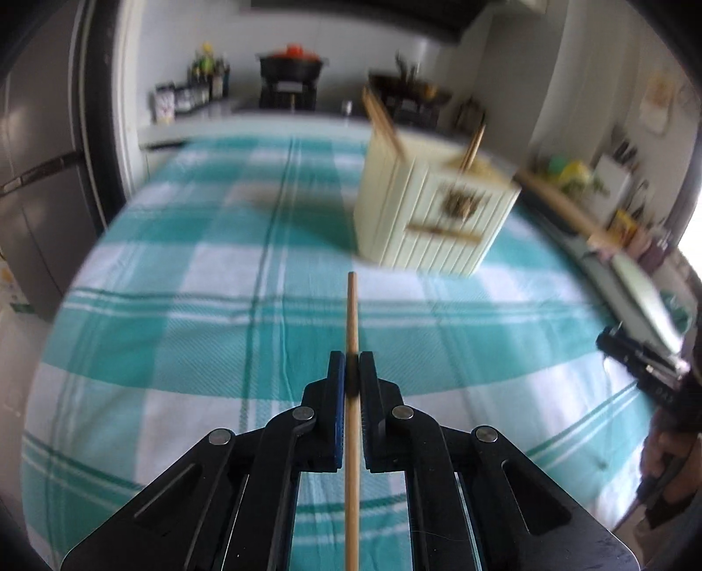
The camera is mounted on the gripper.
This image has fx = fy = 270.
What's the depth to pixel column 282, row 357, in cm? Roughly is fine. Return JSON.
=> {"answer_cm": 20}
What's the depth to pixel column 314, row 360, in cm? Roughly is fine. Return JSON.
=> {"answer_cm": 21}
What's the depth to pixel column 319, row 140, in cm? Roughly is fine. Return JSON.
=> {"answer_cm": 60}
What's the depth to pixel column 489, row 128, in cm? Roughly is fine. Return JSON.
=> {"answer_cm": 92}
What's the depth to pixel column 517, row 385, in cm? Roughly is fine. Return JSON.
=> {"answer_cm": 22}
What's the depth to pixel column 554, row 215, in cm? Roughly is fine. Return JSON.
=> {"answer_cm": 49}
